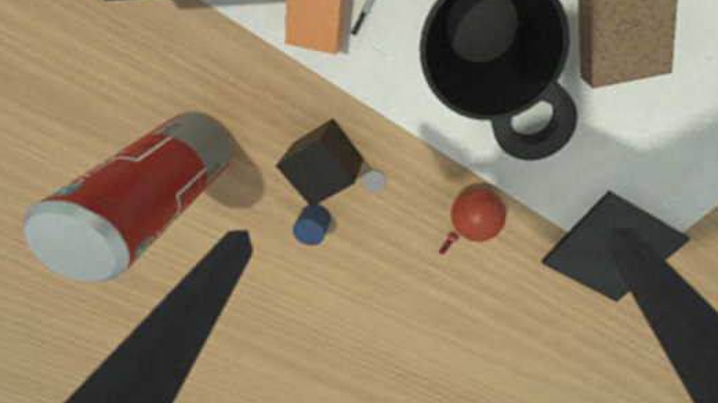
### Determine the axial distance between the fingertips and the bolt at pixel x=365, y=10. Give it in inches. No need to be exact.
8 in forward.

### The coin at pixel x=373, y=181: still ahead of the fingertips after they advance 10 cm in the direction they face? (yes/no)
yes

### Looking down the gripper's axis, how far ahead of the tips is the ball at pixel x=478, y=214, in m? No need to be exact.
It's 0.16 m.

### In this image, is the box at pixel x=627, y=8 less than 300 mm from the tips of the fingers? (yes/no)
yes

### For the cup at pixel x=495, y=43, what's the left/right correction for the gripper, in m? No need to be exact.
Something like 0.05 m right.

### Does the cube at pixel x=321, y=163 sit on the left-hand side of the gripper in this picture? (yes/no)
yes

